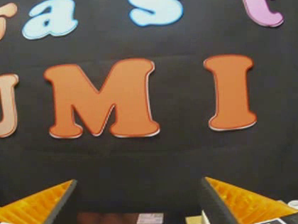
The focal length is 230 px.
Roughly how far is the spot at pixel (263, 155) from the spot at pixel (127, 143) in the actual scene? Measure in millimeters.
579 mm
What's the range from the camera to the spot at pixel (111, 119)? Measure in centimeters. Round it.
91 cm
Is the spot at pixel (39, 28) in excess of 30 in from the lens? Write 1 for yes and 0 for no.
1
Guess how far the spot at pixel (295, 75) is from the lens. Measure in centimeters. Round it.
89 cm
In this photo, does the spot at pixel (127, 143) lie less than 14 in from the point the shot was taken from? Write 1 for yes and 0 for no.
0
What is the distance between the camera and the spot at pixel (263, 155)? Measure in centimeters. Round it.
88 cm
